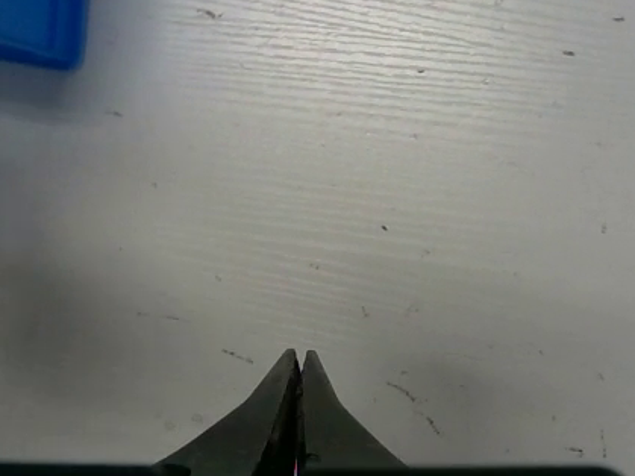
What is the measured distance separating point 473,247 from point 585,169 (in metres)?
0.06

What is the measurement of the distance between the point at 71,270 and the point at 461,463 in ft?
0.69

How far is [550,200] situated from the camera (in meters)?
0.25

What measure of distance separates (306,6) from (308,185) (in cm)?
7.4

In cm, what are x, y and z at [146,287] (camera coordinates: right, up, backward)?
(-8.2, -2.4, -28.4)

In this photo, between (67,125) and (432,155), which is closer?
(432,155)

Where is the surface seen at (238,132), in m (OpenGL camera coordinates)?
(-0.035, 0.046, -0.269)

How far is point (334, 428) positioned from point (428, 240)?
17.6 centimetres

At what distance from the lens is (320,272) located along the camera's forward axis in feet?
0.89

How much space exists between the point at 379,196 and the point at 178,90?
0.10 metres

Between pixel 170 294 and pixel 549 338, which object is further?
pixel 170 294

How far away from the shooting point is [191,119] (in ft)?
0.89

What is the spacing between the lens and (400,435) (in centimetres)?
27.4

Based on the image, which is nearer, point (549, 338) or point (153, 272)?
point (549, 338)

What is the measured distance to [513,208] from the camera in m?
0.26

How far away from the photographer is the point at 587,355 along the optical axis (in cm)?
25.7

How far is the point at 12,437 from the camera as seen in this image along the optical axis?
1.002ft

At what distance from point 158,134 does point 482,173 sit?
0.14 metres

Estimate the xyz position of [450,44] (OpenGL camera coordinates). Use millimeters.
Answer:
(55, 79, -252)

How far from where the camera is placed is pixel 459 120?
0.25 metres

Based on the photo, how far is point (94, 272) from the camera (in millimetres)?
287
